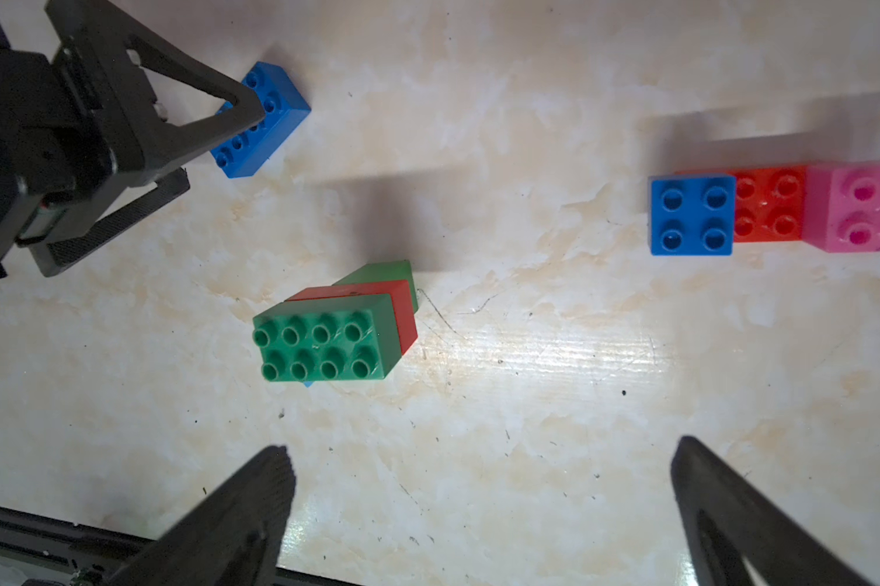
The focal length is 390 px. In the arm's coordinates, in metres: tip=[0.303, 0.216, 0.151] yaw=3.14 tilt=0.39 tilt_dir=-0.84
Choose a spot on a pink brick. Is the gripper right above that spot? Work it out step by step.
Pink brick: at (866, 205)
Going straight down, the gripper lands at: (548, 291)
Gap right in the image ≈ 0.125 m
Gap up in the image ≈ 0.054 m
Image right, in the arm's axes = (cos(yaw), sin(yaw)) = (cos(3.14), sin(3.14)) = (-1.000, 0.002)
Image up, in the arm's axes = (-sin(yaw), cos(yaw)) = (-0.002, -1.000)
Move = gap right × image right + gap up × image up = 0.125 × (-1.000, 0.002) + 0.054 × (-0.002, -1.000) = (-0.125, -0.054) m
New position = tip + move = (0.303, 0.216) + (-0.125, -0.054) = (0.178, 0.162) m
Length of the move = √((-0.125)² + (-0.054)²) = 0.136 m
Lined up (within 0.02 m)? 0.136 ≥ 0.02, so no
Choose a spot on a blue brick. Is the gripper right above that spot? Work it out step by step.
Blue brick: at (695, 200)
Going straight down, the gripper lands at: (548, 291)
Gap right in the image ≈ 0.064 m
Gap up in the image ≈ 0.054 m
Image right, in the arm's axes = (cos(yaw), sin(yaw)) = (cos(3.14), sin(3.14)) = (-1.000, 0.002)
Image up, in the arm's axes = (-sin(yaw), cos(yaw)) = (-0.002, -1.000)
Move = gap right × image right + gap up × image up = 0.064 × (-1.000, 0.002) + 0.054 × (-0.002, -1.000) = (-0.064, -0.054) m
New position = tip + move = (0.303, 0.216) + (-0.064, -0.054) = (0.239, 0.162) m
Length of the move = √((-0.064)² + (-0.054)²) = 0.084 m
Lined up (within 0.02 m)? 0.084 ≥ 0.02, so no
